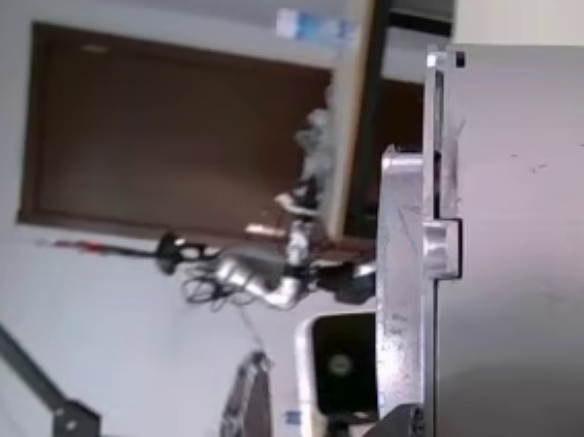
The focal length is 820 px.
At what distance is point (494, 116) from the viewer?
10.5cm

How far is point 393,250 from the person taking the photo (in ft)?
0.37

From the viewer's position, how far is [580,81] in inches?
4.25

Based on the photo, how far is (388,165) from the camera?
0.12 meters

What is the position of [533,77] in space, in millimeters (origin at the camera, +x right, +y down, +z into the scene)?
(33, -19, 109)

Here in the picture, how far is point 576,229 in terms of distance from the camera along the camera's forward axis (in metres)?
0.09

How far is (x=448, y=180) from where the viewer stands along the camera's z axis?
0.10 m

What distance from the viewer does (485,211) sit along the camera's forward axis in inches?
3.78

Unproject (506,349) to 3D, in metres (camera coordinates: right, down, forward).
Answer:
(0.025, 0.015, 0.092)

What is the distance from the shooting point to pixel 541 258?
92mm

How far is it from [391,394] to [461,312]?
21 millimetres

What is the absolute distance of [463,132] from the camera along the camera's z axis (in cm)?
10.3

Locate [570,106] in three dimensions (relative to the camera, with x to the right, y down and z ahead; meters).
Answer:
(0.036, -0.015, 0.105)
